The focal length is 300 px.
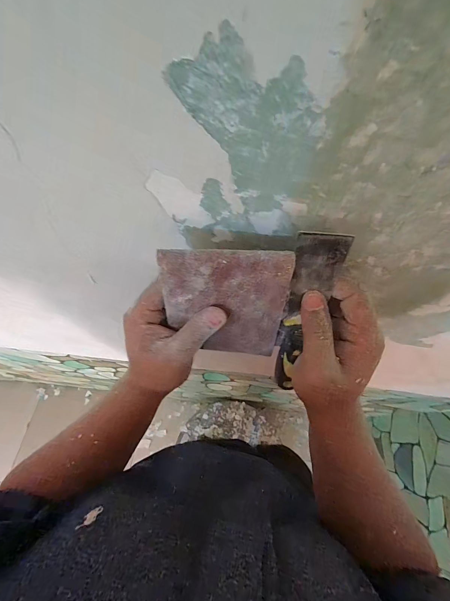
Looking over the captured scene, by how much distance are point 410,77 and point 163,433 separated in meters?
1.82

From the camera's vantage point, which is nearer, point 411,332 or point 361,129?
point 361,129

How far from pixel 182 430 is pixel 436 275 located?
4.390 feet

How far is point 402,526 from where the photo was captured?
0.29 m

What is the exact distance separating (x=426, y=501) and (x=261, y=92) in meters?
1.44

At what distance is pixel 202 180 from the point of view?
199mm

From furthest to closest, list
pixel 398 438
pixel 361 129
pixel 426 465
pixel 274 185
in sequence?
pixel 398 438, pixel 426 465, pixel 274 185, pixel 361 129

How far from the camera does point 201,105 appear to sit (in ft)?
0.50

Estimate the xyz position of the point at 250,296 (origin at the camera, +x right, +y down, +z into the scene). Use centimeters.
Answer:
(2.1, -0.3, 23.8)

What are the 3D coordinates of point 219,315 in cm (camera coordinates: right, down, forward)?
(-0.5, 1.2, 24.2)

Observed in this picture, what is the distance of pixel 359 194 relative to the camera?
0.629ft

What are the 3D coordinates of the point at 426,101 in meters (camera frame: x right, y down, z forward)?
(0.095, -0.094, 0.138)

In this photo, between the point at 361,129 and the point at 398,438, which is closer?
the point at 361,129

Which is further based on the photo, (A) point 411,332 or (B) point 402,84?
(A) point 411,332

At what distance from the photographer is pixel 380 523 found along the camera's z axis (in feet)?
0.93

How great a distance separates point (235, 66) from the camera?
0.442 ft

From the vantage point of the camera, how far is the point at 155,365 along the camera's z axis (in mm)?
260

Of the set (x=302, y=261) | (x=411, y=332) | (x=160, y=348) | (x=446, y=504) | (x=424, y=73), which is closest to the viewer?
(x=424, y=73)

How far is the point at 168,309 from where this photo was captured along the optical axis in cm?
25.3

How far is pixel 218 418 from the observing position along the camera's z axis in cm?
139.2

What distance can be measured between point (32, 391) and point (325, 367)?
2336 millimetres

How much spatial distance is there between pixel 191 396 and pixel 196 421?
11.5 centimetres

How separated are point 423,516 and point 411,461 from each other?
0.18 metres
